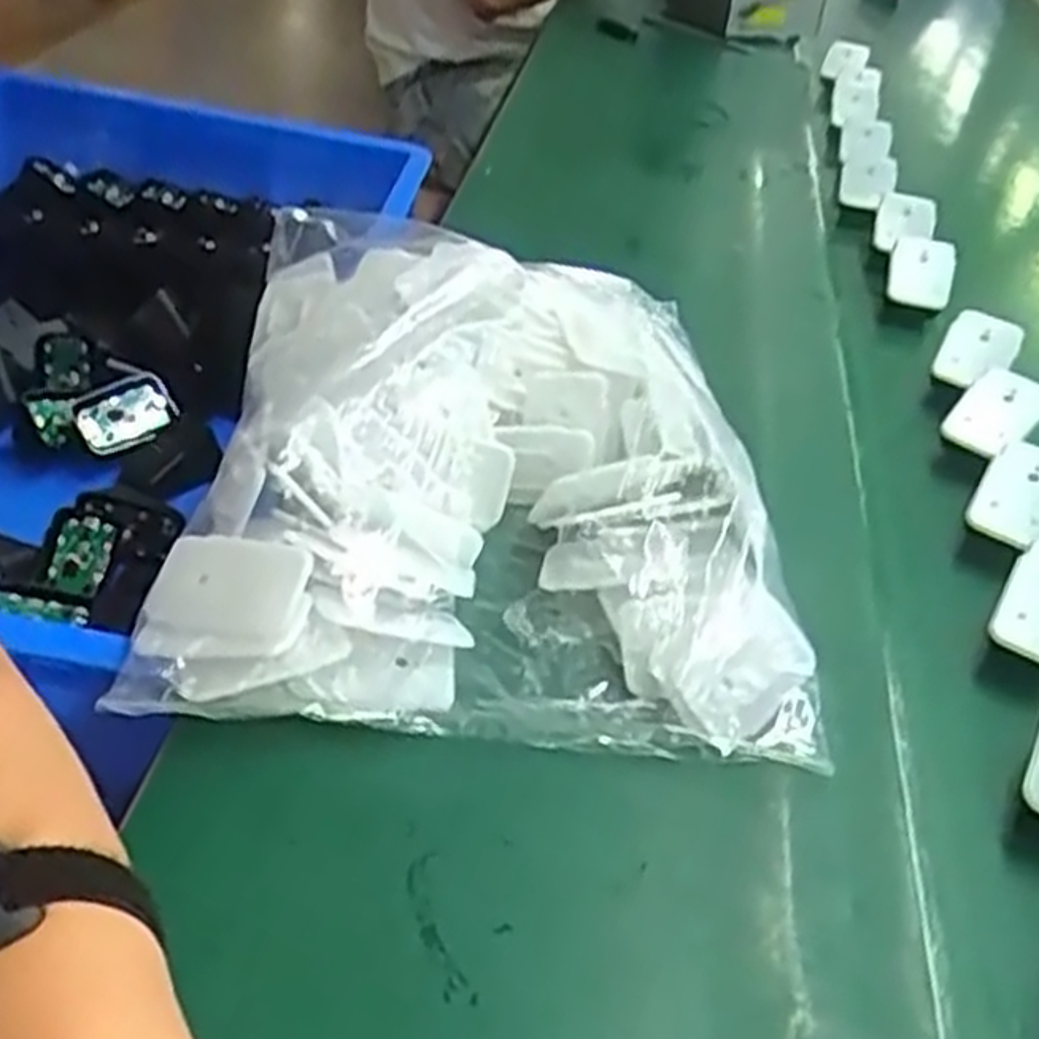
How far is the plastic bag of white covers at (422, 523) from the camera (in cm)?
57.0
